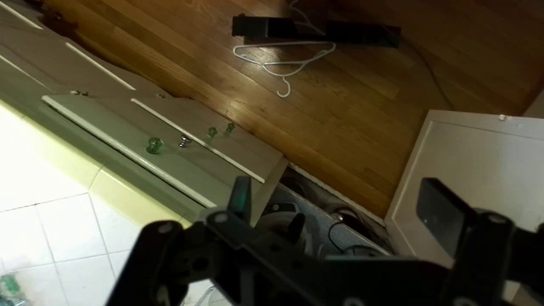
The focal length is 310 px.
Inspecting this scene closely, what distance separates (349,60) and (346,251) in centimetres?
74.2

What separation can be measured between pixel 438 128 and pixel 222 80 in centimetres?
87.7

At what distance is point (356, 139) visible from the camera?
1312 mm

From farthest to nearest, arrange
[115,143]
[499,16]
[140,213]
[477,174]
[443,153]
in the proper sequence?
[499,16]
[443,153]
[477,174]
[115,143]
[140,213]

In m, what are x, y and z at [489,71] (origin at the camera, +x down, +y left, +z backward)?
(-0.317, -0.819, -1.189)

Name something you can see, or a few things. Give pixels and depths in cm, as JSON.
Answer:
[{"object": "top drawer", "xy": [178, 165], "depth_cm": 66.4}, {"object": "floor", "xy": [352, 97], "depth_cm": 128.4}]

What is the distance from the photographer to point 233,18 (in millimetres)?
1184

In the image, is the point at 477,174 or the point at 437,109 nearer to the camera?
the point at 477,174

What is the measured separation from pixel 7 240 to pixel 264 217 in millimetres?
634

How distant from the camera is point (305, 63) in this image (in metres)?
1.288

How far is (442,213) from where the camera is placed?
136 mm

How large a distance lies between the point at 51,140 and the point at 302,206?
735 millimetres

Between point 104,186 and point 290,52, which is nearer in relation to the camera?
point 104,186

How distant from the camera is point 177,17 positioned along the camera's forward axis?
134.6 centimetres

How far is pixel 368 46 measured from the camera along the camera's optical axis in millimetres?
1239

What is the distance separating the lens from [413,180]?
1.184 meters

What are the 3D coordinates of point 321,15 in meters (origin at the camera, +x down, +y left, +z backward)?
(-0.504, -0.170, -1.137)

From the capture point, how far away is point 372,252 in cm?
100.0
